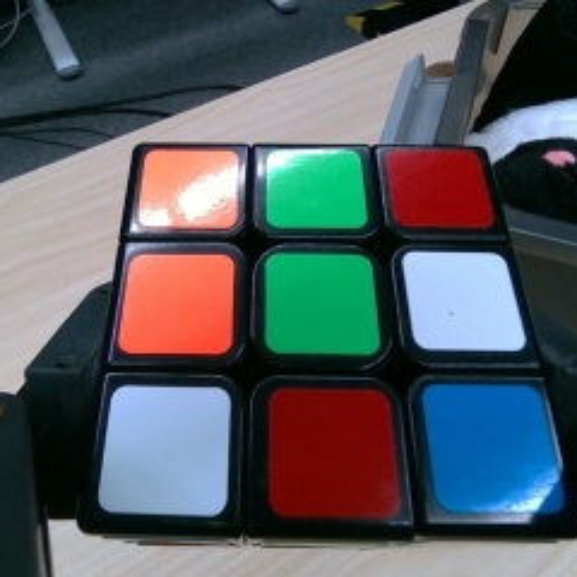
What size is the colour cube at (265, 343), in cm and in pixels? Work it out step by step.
True span ≈ 6.2 cm
Edges: (106, 343), (534, 343)
Apparent span = 534 − 106 = 428 px
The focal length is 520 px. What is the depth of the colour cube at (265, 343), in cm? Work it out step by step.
Depth = focal length × true span ÷ apparent span = 520 × 6.2 ÷ 428 = 7.5 cm
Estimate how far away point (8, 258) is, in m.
0.340
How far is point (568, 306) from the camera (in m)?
0.194
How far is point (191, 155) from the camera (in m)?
0.092
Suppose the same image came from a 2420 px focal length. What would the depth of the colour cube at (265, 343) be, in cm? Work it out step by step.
Depth = focal length × true span ÷ apparent span = 2420 × 6.2 ÷ 428 = 35.1 cm
